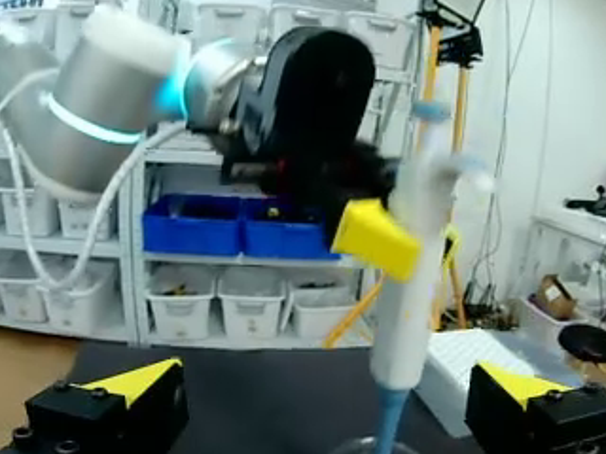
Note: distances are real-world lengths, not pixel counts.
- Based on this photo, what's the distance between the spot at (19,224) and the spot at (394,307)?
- Measured in 3D, the distance from the spot at (19,224) to the spot at (394,307) is 1.95m.
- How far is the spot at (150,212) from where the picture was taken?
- Along the camera's viewing axis, the spot at (150,212) is 1.72m out.
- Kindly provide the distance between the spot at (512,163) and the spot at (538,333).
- In the real scene, the spot at (512,163) and the spot at (538,333) are separated by 1.12m, point to point.
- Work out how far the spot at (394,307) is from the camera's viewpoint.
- In camera coordinates, the spot at (394,307) has a depth of 0.19m.
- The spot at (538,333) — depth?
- From the viewpoint of this photo, the spot at (538,333) is 1.96m away.
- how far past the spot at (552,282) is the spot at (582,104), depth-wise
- Compared with the spot at (552,282), the spot at (582,104) is farther from the lens by 0.37m.
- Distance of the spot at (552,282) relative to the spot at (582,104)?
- Measured point to point, the spot at (582,104) and the spot at (552,282) are 1.44m apart.
